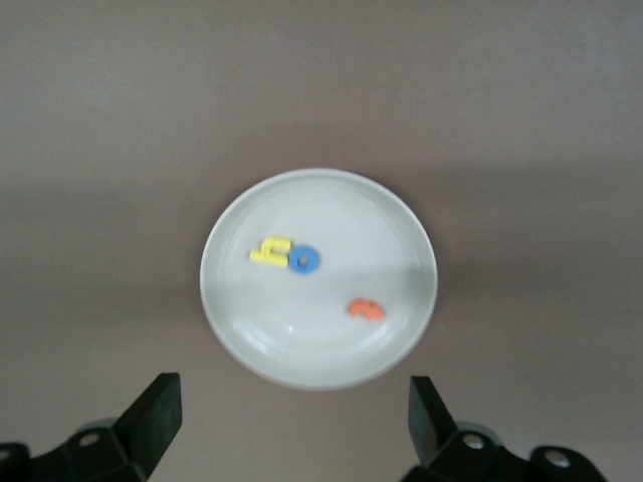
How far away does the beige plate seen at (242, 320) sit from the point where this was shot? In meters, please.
0.352 m
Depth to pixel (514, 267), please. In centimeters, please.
34.5 cm
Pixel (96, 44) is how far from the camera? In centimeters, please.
29.4 cm
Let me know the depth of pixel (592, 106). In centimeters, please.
30.5 cm
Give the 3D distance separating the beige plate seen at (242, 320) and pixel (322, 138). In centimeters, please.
17.5 cm
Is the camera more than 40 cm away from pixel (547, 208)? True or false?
false
